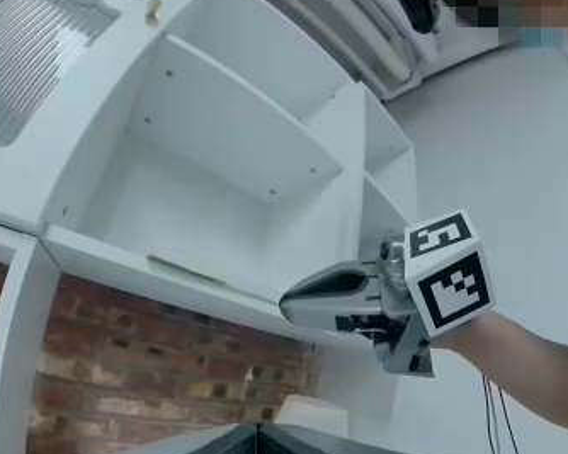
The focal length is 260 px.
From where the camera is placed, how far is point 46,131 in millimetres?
183

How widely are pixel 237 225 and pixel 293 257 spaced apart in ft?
0.534

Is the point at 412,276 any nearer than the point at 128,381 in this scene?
Yes

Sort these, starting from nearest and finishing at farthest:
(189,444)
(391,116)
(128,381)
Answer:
(189,444) → (128,381) → (391,116)

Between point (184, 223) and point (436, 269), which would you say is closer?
point (436, 269)

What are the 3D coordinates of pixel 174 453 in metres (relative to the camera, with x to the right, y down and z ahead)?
(-0.036, 0.074, 0.059)

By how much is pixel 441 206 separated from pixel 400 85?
64.9cm

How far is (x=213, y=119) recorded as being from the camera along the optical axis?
45.3 cm

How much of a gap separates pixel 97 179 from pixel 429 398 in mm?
960

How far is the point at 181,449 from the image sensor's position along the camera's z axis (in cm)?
6.1

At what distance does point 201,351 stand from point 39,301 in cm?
37.3

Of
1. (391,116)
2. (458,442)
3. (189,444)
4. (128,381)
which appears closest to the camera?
(189,444)

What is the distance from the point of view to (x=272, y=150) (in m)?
0.505

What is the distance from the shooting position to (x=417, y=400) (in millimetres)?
602

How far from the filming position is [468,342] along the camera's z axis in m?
0.208

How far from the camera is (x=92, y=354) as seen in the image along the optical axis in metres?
0.365

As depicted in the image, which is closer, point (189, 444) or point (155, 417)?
point (189, 444)

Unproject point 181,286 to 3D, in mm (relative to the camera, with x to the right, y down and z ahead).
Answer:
(-115, 63, 267)

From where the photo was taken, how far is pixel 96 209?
403 mm

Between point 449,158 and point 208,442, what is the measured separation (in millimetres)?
1316

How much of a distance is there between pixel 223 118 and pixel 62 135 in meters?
0.289

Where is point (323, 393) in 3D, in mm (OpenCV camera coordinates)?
(125, 459, 618)

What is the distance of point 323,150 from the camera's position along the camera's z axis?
483mm
